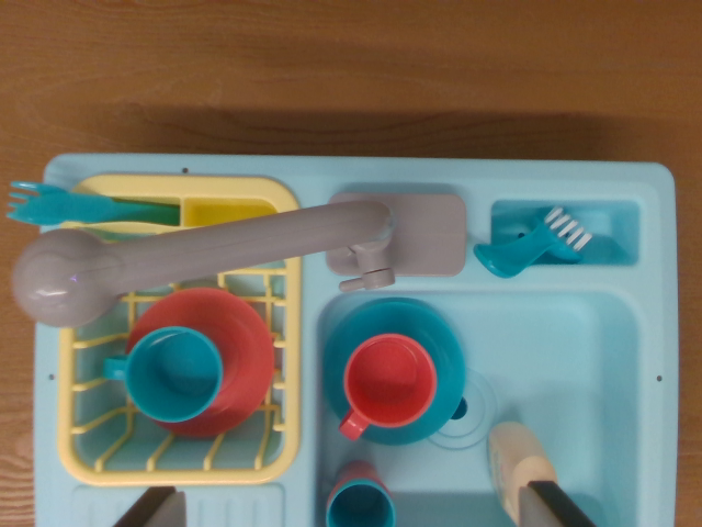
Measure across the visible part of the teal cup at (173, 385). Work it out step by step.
Real size ≈ 5.8 cm
Edge pixels: (145, 335), (192, 417)
Size in pixels = √((192 − 145)² + (417 − 335)²) = 95 px
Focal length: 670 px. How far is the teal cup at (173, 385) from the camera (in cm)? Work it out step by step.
Depth = focal length × real size ÷ size in pixels = 670 × 5.8 ÷ 95 = 40.9 cm
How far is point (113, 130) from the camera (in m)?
0.508
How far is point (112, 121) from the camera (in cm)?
50.8
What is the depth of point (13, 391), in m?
0.497
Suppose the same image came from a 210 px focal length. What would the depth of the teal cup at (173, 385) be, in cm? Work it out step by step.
Depth = focal length × real size ÷ size in pixels = 210 × 5.8 ÷ 95 = 12.8 cm
